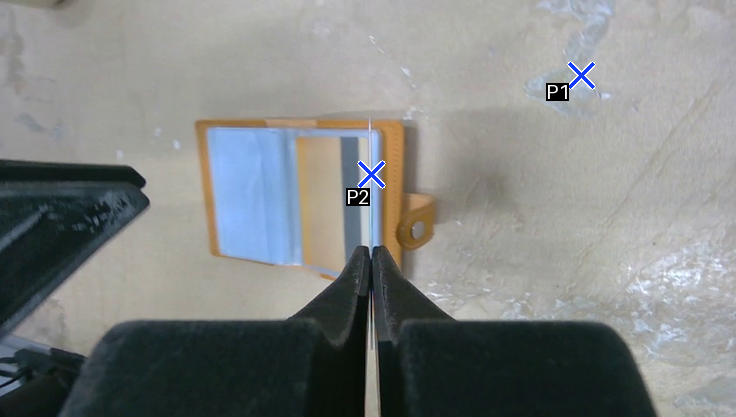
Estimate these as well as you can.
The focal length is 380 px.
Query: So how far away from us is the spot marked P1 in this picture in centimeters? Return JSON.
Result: {"estimate_cm": 17.7}
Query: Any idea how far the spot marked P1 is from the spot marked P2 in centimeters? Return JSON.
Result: {"estimate_cm": 11.8}
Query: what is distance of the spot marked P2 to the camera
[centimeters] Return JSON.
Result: {"estimate_cm": 22.2}
